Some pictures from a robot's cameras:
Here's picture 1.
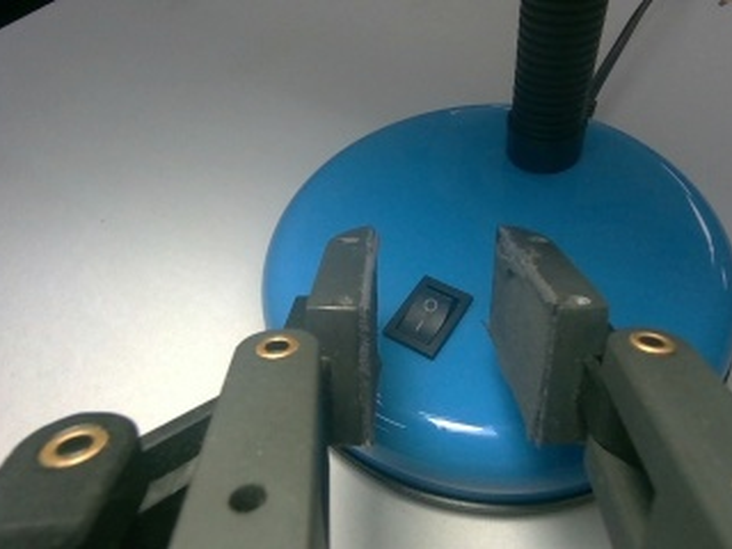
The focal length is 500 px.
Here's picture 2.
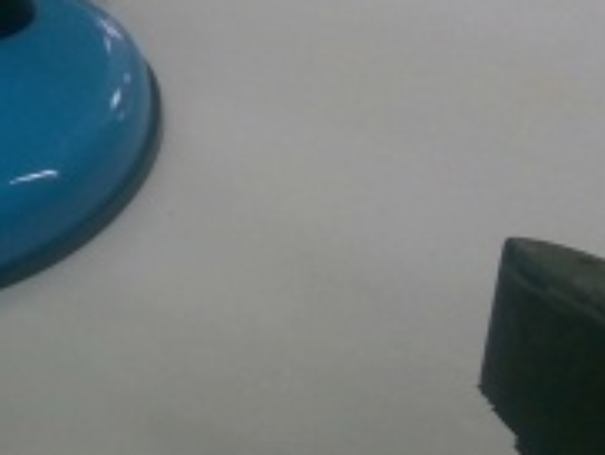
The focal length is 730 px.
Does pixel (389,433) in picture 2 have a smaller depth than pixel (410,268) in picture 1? no
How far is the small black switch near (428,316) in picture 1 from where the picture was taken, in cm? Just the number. 12.6
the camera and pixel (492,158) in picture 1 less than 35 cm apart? yes
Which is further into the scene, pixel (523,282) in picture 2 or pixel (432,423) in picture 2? pixel (432,423) in picture 2
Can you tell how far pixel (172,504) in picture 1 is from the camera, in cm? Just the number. 6.5
